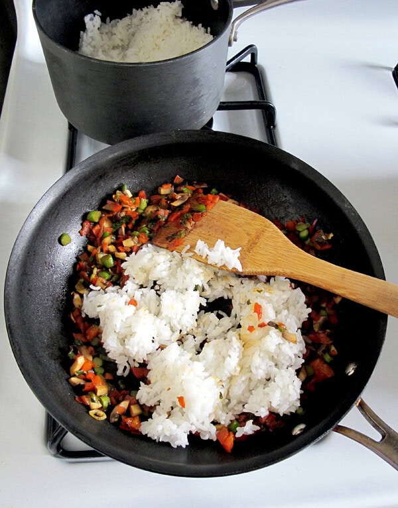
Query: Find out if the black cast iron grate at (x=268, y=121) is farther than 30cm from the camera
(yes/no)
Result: Yes.
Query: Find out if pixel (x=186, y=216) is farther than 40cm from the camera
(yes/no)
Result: Yes.
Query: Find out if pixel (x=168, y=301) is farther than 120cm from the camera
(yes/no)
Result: No.
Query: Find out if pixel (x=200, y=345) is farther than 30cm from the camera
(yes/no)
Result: Yes.
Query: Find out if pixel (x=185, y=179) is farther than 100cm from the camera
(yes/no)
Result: No.
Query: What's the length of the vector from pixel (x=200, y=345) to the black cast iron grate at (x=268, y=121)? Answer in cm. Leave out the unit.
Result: 23.5
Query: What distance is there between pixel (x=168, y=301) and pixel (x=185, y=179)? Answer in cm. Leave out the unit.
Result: 12.1
